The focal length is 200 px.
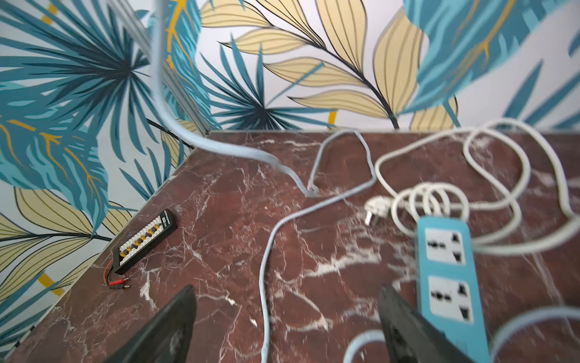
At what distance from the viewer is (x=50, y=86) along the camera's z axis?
471mm

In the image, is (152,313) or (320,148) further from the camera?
(320,148)

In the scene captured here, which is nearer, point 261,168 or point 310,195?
point 310,195

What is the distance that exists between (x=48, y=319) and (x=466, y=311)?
2.414ft

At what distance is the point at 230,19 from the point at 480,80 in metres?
0.513

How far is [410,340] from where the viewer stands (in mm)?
71

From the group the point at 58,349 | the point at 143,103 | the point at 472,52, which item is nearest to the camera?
the point at 472,52

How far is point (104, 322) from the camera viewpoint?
37.9cm

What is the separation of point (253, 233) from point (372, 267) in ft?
0.709

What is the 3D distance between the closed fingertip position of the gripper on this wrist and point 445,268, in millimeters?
215

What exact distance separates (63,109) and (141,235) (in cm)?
34.5

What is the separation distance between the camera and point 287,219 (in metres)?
0.386

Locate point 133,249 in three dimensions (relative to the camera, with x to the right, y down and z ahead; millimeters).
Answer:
(-339, 147, 455)

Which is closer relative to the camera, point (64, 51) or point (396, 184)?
point (396, 184)

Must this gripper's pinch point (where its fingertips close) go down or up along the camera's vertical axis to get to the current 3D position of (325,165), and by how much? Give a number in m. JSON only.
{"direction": "up", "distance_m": 0.078}

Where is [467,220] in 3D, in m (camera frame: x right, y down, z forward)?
(0.257, 0.056, 0.285)

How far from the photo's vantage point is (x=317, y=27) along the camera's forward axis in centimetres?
40.3

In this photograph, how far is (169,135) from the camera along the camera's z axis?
0.710 metres

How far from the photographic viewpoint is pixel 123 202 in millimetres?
618

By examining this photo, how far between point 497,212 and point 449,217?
56mm

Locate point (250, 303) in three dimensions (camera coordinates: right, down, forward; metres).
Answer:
(-0.054, 0.180, 0.314)

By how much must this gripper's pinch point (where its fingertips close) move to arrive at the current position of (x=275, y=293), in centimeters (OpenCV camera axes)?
(-1.5, 11.3, 21.6)

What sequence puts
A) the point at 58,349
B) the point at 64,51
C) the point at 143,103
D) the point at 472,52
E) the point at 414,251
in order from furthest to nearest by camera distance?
the point at 143,103 > the point at 64,51 > the point at 58,349 > the point at 472,52 > the point at 414,251

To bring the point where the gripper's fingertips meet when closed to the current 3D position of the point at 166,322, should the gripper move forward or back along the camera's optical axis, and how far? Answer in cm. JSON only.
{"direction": "back", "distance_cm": 2.2}

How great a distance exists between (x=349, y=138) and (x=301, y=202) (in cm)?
19.3

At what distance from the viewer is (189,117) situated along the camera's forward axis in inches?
30.03

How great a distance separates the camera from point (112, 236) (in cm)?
60.3
